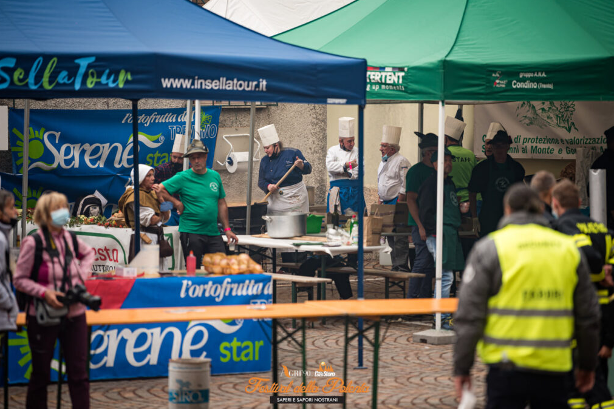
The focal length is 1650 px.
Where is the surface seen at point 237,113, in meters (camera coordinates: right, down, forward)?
(-1.29, -1.71, 30.81)

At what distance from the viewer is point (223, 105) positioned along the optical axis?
98.8 feet

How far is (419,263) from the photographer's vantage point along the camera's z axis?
1984 cm

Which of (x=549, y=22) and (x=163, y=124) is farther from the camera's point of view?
(x=163, y=124)

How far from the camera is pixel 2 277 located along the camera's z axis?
35.5ft

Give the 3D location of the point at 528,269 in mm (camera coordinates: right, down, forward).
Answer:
(1029, 304, 7676)

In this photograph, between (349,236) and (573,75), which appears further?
(349,236)

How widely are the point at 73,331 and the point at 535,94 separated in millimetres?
7470

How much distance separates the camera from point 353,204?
83.1ft

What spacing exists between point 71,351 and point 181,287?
3836mm

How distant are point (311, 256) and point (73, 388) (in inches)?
432

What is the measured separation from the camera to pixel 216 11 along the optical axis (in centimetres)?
2642

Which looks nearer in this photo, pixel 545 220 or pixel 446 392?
pixel 545 220

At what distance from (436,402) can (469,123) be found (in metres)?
15.1

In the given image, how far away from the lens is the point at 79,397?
1088cm

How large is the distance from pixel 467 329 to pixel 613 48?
403 inches

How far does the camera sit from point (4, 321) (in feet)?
35.1

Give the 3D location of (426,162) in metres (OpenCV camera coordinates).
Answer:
(1.42, -0.50, 19.55)

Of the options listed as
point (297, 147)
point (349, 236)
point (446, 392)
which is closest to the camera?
point (446, 392)

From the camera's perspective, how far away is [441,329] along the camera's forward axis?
59.1 feet

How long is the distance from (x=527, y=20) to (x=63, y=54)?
294 inches

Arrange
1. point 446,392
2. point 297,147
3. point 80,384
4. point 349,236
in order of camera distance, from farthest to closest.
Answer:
point 297,147 → point 349,236 → point 446,392 → point 80,384

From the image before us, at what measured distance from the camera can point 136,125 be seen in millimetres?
16094
